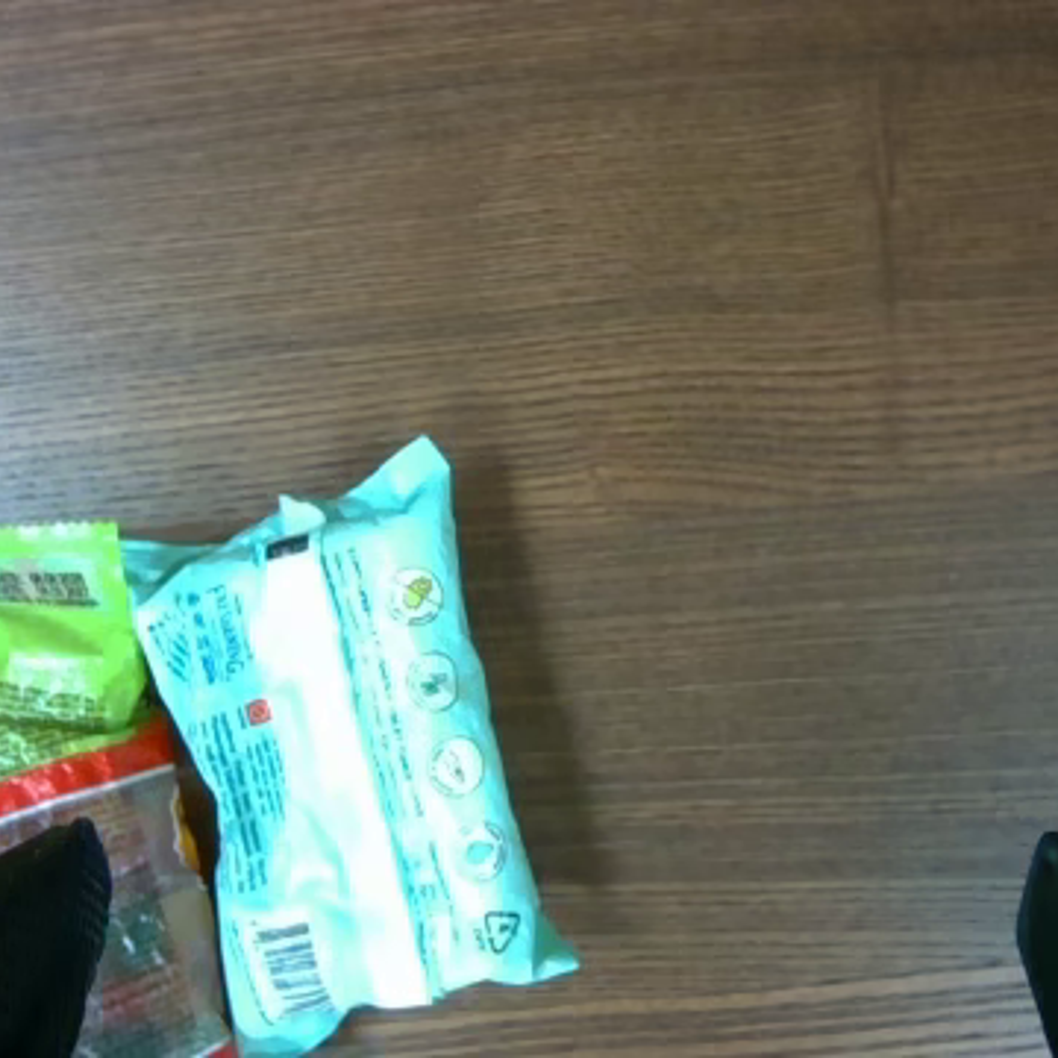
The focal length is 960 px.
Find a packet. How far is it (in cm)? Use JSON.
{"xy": [301, 627], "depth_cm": 20.7}
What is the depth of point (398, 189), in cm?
23.7
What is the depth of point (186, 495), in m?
0.24
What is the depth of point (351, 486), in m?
0.24
